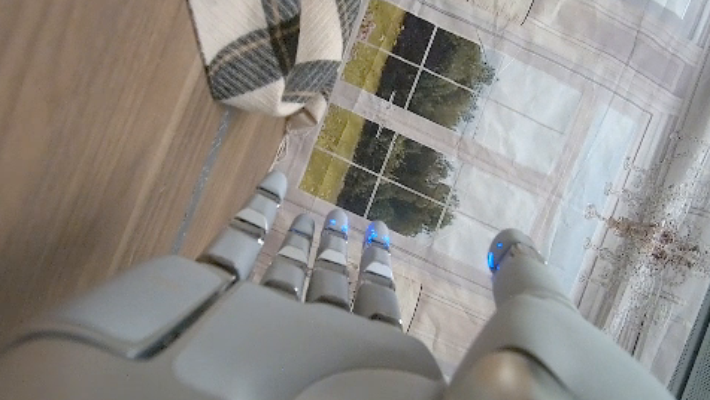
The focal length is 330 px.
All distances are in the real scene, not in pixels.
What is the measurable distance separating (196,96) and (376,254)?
0.595ft

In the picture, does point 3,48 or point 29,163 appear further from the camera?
point 29,163

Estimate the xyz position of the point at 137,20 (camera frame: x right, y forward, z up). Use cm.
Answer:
(-10.7, 17.3, 8.1)

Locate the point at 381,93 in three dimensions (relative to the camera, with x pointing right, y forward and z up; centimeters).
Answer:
(4.7, 60.3, 17.4)

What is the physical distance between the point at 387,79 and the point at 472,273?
0.358 m

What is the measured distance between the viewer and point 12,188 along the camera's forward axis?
0.458 ft

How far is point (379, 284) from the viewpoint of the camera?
14.0 cm

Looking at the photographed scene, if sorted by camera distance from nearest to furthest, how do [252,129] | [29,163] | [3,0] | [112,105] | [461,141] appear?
[3,0] < [29,163] < [112,105] < [252,129] < [461,141]

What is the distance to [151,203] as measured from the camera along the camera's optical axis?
24.4cm

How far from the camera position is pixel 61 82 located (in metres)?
0.145

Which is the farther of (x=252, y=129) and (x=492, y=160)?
(x=492, y=160)

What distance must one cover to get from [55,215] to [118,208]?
45 millimetres

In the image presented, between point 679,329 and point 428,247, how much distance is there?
501 millimetres

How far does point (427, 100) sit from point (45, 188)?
21.51 inches

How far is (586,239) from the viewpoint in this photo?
0.607 metres

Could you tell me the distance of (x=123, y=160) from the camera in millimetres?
198

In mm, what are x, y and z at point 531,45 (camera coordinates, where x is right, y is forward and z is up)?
(318, 607, 254)

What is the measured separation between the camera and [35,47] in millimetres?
129

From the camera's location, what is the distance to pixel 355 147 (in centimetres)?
59.7

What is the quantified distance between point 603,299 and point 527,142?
0.310 m

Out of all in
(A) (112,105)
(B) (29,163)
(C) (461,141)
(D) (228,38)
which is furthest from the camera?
(C) (461,141)

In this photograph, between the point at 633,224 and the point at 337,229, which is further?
the point at 633,224

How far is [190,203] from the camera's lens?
30.8 cm
